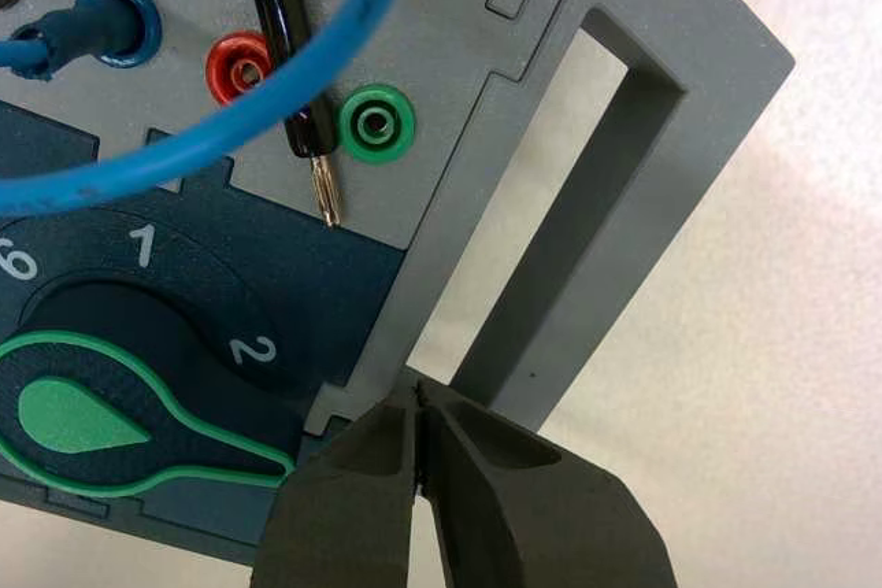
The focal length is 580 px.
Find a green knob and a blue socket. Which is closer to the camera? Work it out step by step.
Green knob: at (80, 414), depth ≈ 12.3 cm
Blue socket: at (151, 25), depth ≈ 10.0 cm
Compare the depths: 10.0 < 12.3
Answer: blue socket
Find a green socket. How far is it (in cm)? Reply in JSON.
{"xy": [377, 119], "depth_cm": 10.9}
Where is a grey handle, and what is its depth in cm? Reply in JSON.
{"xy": [573, 300], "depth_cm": 13.1}
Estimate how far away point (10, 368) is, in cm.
12.1
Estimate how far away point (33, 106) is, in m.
0.108
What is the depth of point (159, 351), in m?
0.119
